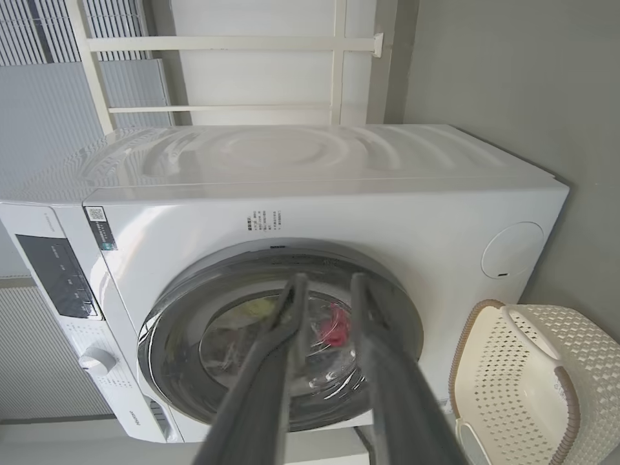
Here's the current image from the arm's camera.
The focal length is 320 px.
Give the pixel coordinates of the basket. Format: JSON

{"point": [611, 361]}

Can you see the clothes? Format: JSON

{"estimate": true}

